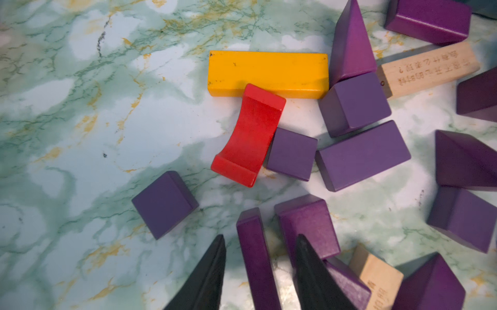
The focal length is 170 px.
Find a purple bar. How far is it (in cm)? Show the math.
Pixel: (304, 217)
Edge pixels: (283, 236), (331, 221)
Apparent size = sqrt((331 - 283)^2 + (236 - 221)^2) = 50 px
Actual size ≈ 3.0 cm
Distance from the camera = focal length * actual size / apparent size = 170 * 3.0 / 50 = 10.2 cm
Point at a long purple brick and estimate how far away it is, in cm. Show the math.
Pixel: (249, 224)
Edge pixels: (245, 263), (269, 258)
Apparent size = sqrt((269 - 245)^2 + (263 - 258)^2) = 25 px
Actual size ≈ 1.5 cm
Distance from the camera = focal length * actual size / apparent size = 170 * 1.5 / 25 = 10.2 cm
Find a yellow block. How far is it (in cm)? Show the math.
Pixel: (290, 74)
Edge pixels: (208, 73), (328, 76)
Apparent size = sqrt((328 - 208)^2 + (76 - 73)^2) = 120 px
Actual size ≈ 8.9 cm
Distance from the camera = focal length * actual size / apparent size = 170 * 8.9 / 120 = 12.6 cm
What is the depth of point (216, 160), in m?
0.11
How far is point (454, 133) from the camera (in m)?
0.14
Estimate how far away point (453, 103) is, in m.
0.15
